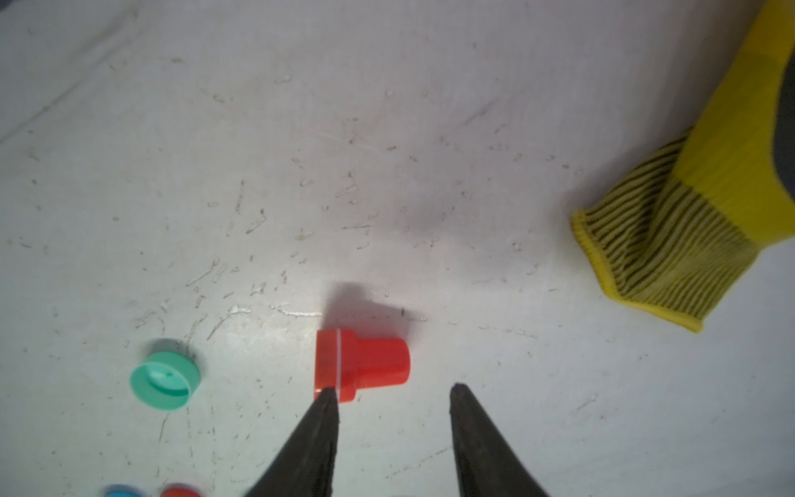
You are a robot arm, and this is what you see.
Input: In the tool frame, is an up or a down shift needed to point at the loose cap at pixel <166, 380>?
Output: down
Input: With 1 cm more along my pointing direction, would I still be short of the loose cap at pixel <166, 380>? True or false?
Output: true
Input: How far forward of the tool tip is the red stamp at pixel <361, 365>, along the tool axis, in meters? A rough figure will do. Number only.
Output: 0.02
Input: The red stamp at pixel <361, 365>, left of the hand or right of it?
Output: left
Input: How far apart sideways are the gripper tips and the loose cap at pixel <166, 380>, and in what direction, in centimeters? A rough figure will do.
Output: left by 11
